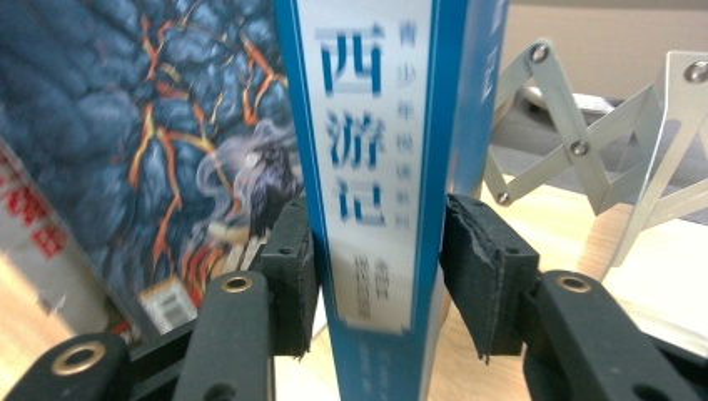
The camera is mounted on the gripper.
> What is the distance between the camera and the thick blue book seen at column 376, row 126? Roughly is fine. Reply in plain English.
That's 6 centimetres.
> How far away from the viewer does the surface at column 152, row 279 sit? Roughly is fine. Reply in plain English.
Estimated at 19 centimetres.
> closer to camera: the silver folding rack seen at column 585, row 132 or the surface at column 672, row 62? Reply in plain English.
The surface at column 672, row 62 is nearer.
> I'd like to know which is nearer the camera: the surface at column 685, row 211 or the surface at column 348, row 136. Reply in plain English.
The surface at column 348, row 136 is closer.
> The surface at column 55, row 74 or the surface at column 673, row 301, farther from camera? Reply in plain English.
I think the surface at column 673, row 301.
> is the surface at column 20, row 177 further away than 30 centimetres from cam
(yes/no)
No.
